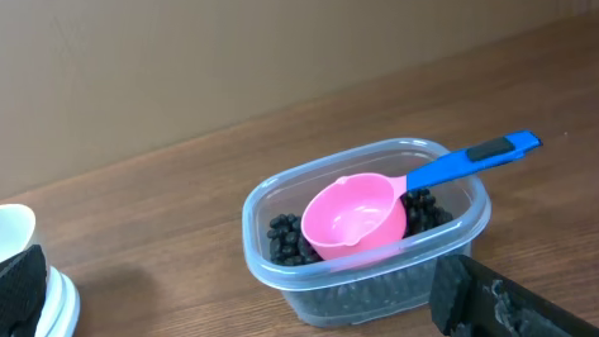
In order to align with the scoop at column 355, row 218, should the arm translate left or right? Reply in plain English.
With respect to the fingers, the scoop at column 355, row 218 is located on the right.

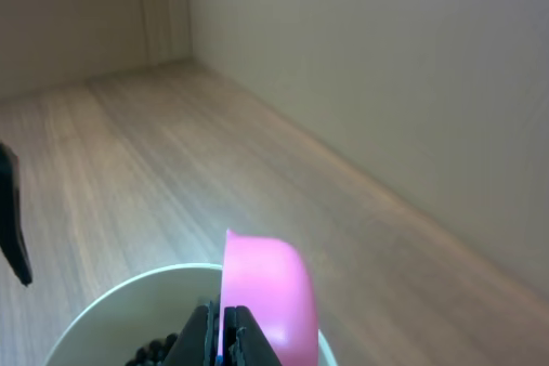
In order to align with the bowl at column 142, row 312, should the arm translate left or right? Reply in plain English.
With respect to the fingers, the bowl at column 142, row 312 is located on the left.

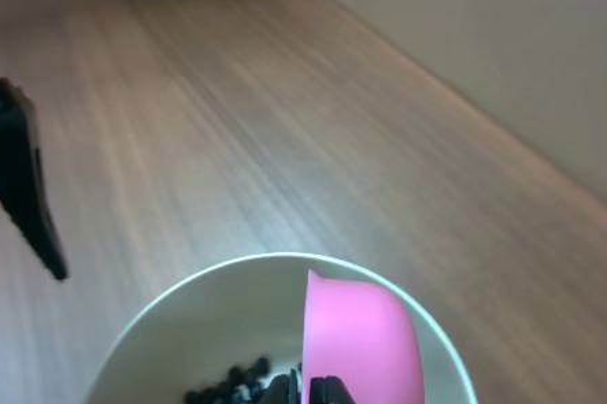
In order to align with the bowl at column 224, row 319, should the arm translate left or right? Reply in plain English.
With respect to the fingers, the bowl at column 224, row 319 is located on the left.

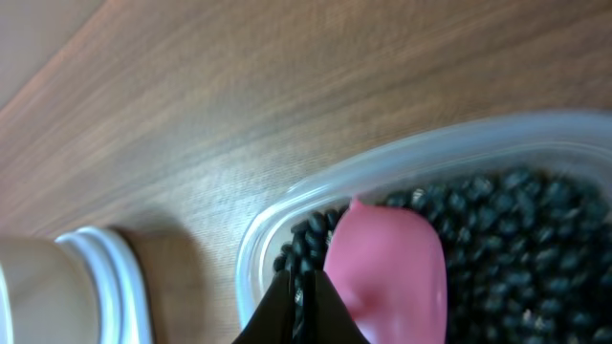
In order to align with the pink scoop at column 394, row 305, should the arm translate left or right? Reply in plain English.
With respect to the fingers, the pink scoop at column 394, row 305 is located on the right.

